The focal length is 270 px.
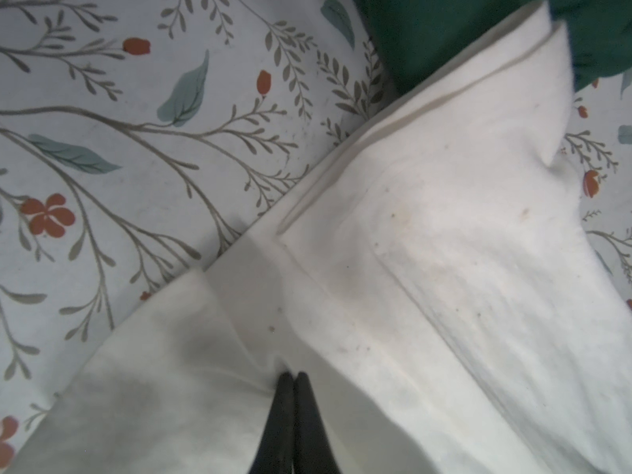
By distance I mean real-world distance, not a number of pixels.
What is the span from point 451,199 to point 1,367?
194 millimetres

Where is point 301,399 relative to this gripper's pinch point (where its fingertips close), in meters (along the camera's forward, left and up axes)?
(-0.014, -0.005, 0.006)

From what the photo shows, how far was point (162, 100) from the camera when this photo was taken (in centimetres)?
10.2

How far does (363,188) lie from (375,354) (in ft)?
0.247

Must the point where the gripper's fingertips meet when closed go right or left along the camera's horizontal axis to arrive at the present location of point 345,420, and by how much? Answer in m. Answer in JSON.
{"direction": "right", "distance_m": 0.022}

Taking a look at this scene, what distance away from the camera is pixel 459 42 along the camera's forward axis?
0.116 metres

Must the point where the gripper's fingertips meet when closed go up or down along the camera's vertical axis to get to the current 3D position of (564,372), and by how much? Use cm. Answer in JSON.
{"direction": "down", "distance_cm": 2.6}

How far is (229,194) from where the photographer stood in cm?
11.1

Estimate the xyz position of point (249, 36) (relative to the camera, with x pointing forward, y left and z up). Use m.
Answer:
(0.113, 0.029, 0.081)

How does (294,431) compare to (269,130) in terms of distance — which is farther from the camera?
(269,130)

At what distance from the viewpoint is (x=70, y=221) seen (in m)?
0.091

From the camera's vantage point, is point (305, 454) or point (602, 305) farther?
point (602, 305)

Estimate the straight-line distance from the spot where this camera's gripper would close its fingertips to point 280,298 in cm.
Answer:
3.6

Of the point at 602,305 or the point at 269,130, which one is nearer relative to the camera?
the point at 269,130

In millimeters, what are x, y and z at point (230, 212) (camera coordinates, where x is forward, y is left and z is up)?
(111, 37, 10)

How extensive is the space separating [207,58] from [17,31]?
0.213 ft

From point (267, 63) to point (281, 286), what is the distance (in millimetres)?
92

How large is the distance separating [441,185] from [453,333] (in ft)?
0.241

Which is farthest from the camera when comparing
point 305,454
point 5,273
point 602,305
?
point 602,305

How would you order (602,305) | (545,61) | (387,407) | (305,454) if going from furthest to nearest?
(602,305) → (387,407) → (545,61) → (305,454)

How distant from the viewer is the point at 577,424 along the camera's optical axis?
0.584ft

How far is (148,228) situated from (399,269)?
11.5 cm

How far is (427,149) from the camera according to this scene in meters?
0.123

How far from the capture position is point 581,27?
0.435 feet

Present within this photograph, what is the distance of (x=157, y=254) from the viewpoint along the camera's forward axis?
0.101 m

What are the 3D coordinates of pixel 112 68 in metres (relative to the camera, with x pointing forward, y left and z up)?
(0.096, 0.079, 0.061)

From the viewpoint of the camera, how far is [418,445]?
14.1cm
